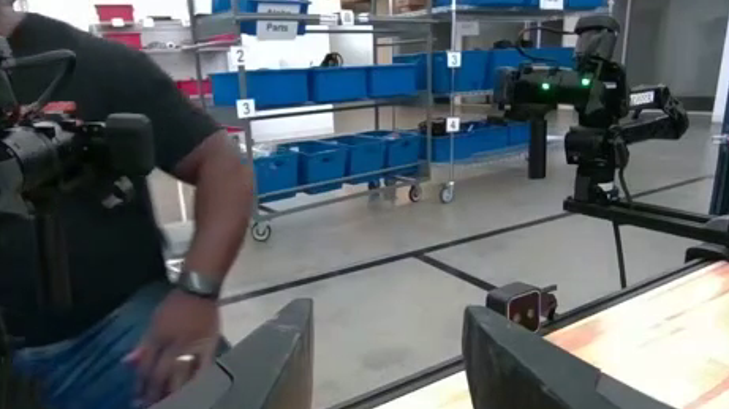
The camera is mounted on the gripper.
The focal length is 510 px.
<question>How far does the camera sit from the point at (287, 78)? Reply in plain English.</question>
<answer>I'd say 2.92m.</answer>
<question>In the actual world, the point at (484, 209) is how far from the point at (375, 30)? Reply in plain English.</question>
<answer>1.44m or so.</answer>
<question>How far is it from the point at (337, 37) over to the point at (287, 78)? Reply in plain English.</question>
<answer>That's roughly 0.92m.</answer>
